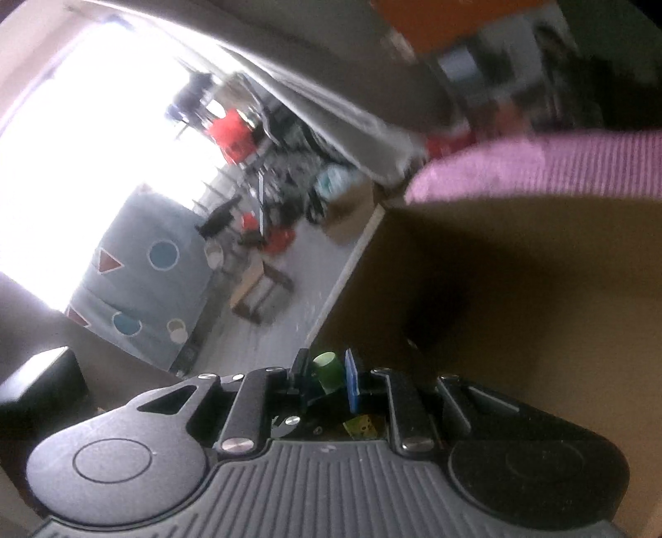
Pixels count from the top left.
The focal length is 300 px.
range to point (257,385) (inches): 3.2
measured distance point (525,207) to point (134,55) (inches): 103.6
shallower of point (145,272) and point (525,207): point (525,207)
